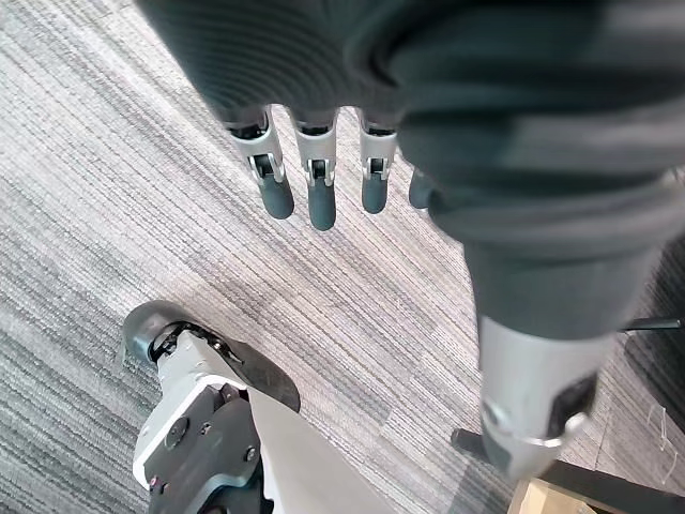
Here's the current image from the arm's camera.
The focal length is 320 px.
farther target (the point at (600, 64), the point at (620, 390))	the point at (620, 390)
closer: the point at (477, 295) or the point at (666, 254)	the point at (477, 295)
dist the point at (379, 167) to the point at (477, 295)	4 in
